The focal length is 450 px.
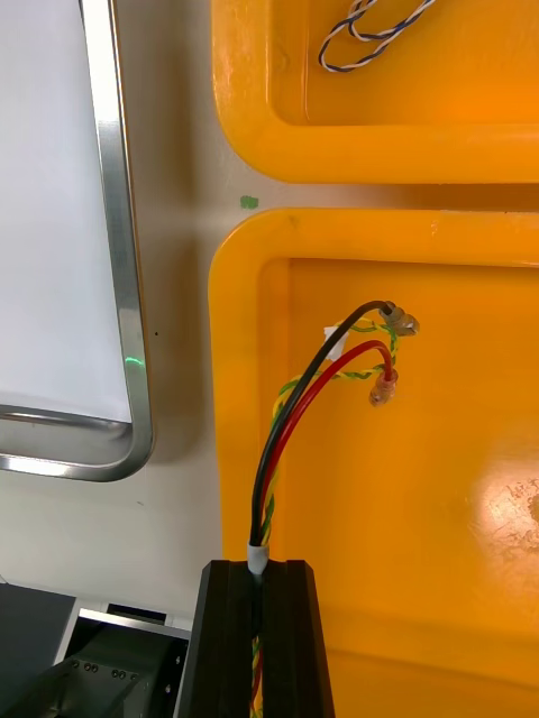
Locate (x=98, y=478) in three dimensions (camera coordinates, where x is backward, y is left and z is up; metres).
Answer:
(-0.231, 0.085, -0.063)

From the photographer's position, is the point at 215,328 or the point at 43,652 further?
the point at 43,652

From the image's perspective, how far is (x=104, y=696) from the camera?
1.612ft

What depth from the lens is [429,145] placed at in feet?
0.391

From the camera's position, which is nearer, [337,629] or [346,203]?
[346,203]

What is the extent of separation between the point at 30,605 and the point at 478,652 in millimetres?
557

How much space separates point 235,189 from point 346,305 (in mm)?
73

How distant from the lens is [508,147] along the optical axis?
116mm

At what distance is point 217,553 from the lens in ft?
0.928

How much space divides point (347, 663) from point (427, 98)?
0.325m

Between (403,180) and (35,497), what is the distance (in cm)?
29.3

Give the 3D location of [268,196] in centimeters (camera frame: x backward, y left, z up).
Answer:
(-19.6, -0.4, 7.2)

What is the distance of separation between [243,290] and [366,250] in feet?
0.132

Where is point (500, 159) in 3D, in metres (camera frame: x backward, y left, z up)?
(-0.117, -0.064, 0.053)

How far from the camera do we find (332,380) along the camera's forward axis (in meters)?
0.222

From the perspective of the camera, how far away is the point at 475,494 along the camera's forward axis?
0.231 metres

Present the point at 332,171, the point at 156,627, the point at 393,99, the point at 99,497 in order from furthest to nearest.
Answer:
1. the point at 156,627
2. the point at 99,497
3. the point at 393,99
4. the point at 332,171

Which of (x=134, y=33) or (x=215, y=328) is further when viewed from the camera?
(x=134, y=33)

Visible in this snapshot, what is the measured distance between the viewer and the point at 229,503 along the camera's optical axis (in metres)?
0.179

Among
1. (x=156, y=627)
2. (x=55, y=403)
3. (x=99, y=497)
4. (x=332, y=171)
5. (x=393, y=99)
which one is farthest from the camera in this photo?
(x=156, y=627)

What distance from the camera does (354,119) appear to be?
6.92 inches

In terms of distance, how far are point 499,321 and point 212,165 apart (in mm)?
145

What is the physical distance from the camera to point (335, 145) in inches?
4.84
